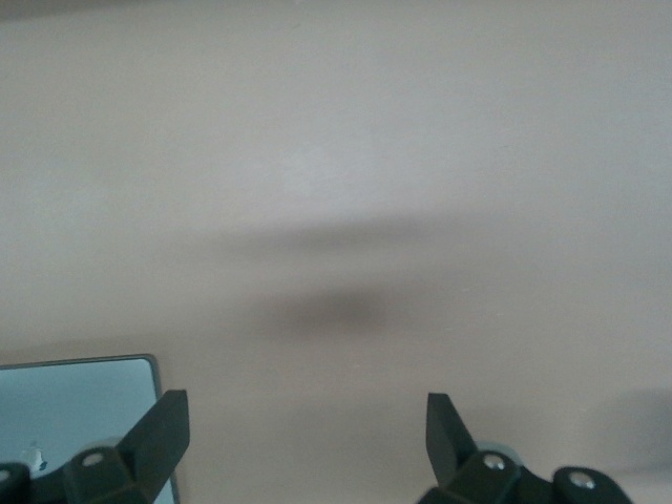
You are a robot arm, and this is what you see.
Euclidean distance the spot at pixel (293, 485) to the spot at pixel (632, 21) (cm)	62.2
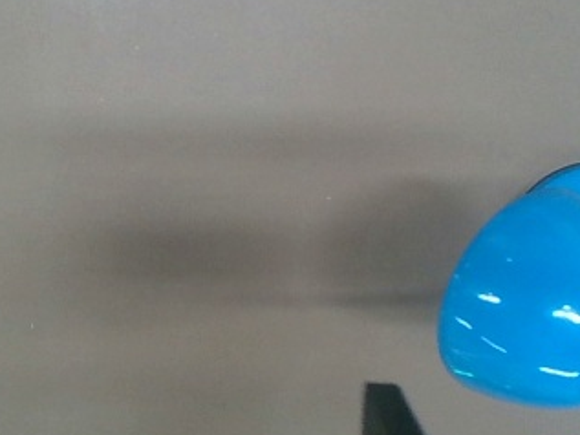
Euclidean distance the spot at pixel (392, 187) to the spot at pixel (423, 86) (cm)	8.1
